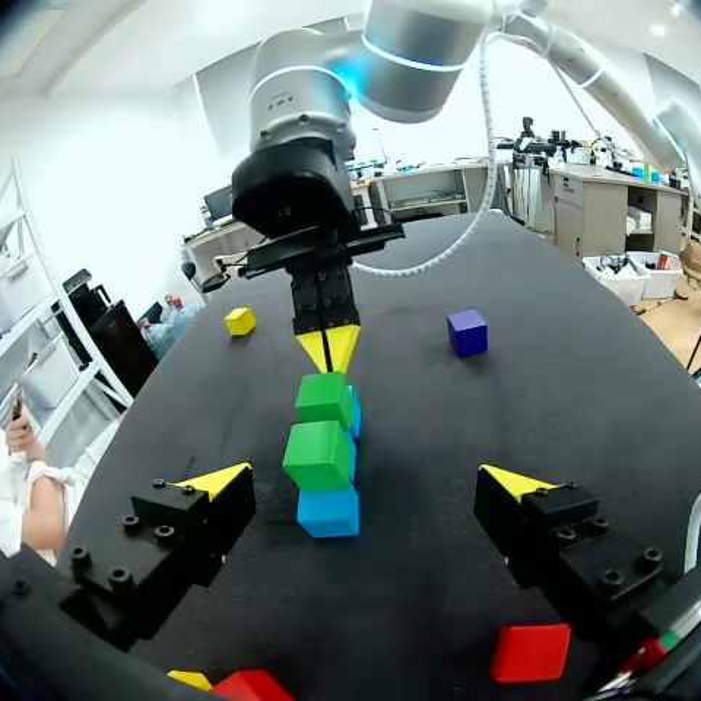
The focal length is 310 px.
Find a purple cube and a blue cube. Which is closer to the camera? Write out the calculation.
Purple cube: pixel (468, 324), depth ≈ 26.6 cm
Blue cube: pixel (327, 514), depth ≈ 15.9 cm
Compare the depths: 15.9 < 26.6
Closer to the camera: blue cube
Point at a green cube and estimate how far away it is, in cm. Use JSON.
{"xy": [317, 456], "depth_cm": 16.0}
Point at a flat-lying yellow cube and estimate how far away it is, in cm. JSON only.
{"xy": [240, 320], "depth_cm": 41.6}
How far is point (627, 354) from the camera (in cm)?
21.9
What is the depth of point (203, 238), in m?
2.37
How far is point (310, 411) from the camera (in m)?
0.19
